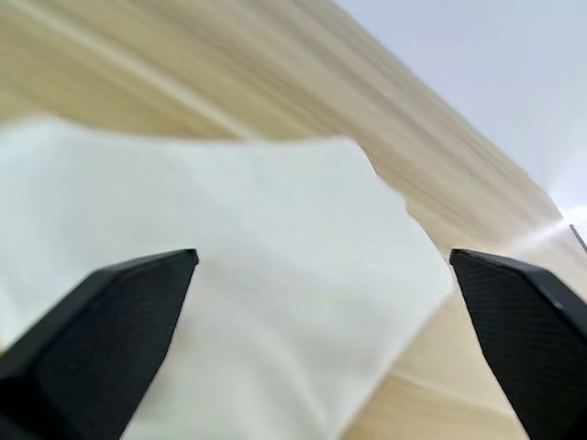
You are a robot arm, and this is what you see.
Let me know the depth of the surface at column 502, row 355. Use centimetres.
7.3 cm

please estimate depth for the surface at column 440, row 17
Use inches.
14.5 in

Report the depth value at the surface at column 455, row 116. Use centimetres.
46.3 cm

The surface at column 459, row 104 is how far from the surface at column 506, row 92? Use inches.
2.6 in

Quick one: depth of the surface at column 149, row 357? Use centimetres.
7.3 cm

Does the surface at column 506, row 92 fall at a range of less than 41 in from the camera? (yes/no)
Yes

